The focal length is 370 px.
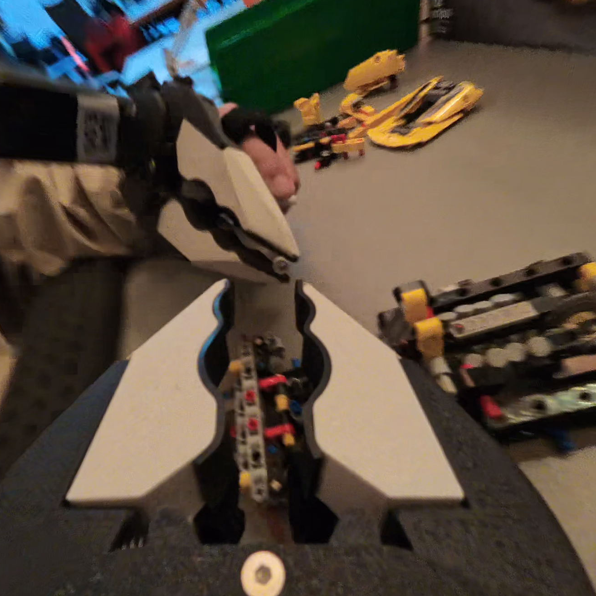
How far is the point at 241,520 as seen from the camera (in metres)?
0.17

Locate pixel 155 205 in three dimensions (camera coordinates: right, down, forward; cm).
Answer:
(-9.1, -5.7, 22.7)

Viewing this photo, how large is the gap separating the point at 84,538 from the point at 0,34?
6.44 m

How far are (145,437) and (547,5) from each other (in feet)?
1.71

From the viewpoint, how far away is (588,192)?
25.7 centimetres

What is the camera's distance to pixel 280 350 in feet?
0.72

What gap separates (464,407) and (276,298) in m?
0.15

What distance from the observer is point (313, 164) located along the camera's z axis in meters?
0.41

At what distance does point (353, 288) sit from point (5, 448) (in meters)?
0.26

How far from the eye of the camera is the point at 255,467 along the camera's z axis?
162 millimetres

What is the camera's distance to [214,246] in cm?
18.6

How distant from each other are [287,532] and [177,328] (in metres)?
0.12

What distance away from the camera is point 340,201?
1.117ft

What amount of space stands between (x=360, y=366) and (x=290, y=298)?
18.2cm

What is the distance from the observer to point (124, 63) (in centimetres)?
266.6

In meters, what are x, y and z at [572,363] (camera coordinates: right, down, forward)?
(0.111, 0.028, 0.158)

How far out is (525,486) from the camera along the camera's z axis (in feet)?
0.22

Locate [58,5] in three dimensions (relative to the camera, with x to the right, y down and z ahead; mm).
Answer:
(-1725, -2078, 2638)
